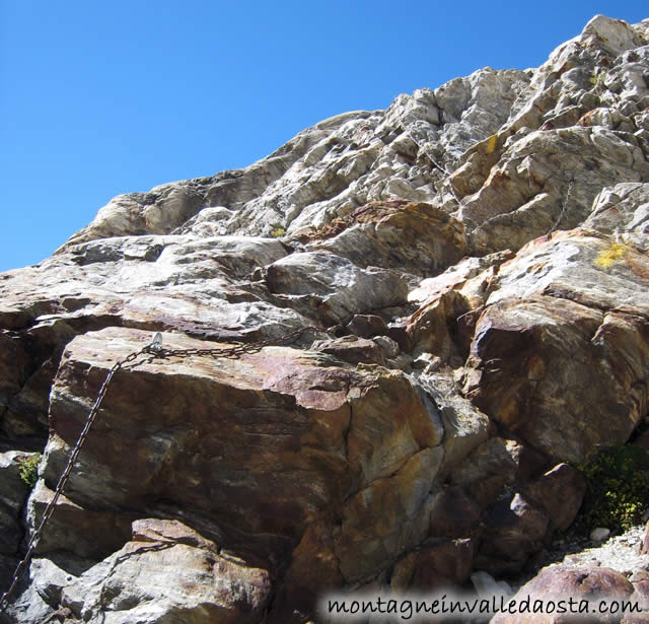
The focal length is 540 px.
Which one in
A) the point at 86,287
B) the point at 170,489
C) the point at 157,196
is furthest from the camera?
the point at 157,196

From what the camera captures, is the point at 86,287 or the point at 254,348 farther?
the point at 86,287

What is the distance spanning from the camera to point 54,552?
9.16 metres

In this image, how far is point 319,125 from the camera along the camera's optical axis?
169 feet

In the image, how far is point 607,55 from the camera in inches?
1341

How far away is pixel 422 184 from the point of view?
30.4 metres

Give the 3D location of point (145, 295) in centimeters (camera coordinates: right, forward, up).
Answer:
(-453, 1370, 41)

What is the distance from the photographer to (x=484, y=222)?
24.5 meters

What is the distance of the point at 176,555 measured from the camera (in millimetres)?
8305

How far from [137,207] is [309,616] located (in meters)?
38.5

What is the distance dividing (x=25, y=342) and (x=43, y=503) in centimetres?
441

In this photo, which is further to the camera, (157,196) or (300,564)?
(157,196)

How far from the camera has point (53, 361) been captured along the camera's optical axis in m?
12.1

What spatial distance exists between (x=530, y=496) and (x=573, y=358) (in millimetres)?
3251

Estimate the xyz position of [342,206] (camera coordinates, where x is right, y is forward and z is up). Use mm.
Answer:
(991, 30250, 5887)

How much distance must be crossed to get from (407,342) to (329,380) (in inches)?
200

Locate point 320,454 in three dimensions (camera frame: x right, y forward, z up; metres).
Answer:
(-0.06, 9.64, -2.53)

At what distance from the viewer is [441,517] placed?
983 centimetres

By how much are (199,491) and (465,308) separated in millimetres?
9143

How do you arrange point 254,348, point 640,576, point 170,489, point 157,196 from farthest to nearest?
point 157,196 > point 254,348 > point 170,489 > point 640,576

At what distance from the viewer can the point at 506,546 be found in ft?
31.7

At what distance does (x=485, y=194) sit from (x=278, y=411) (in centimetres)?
1979

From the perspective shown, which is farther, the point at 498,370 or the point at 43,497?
the point at 498,370
